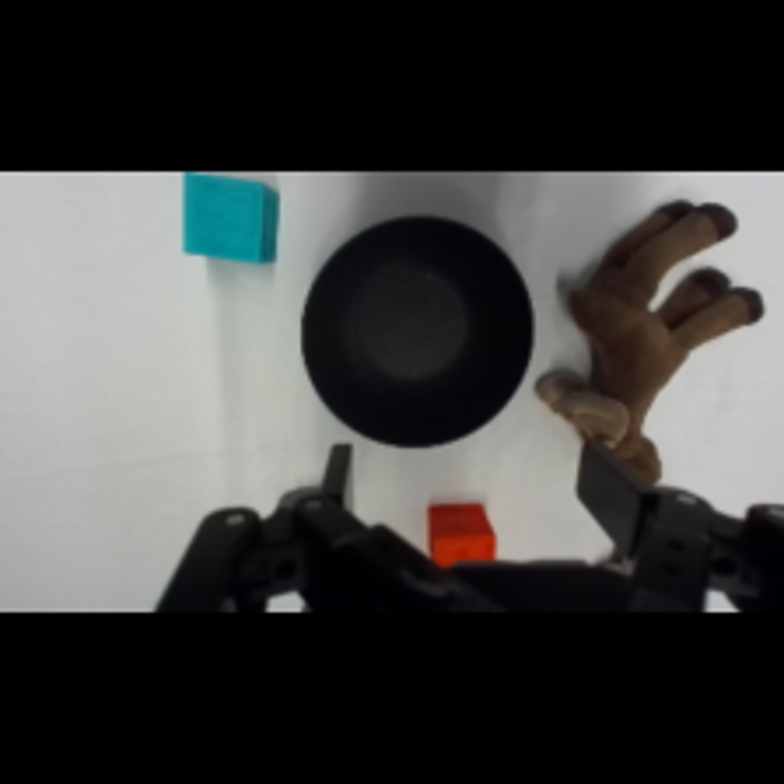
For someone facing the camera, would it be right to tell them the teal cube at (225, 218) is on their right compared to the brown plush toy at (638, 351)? yes
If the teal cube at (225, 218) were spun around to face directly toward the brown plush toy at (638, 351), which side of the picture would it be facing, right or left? right
